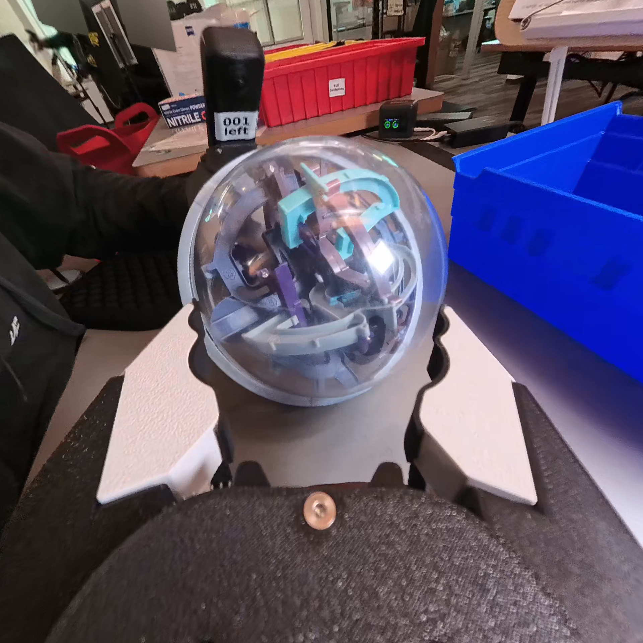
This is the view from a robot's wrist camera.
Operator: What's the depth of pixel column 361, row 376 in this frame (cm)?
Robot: 13.2 centimetres.
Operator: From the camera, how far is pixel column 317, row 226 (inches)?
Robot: 4.8 inches.
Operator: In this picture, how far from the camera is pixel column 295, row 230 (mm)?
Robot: 122 millimetres.
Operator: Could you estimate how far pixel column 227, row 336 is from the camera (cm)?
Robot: 13.1 centimetres.
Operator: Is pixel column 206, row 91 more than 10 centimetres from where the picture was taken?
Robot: Yes.
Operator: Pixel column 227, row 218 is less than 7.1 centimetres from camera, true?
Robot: No.
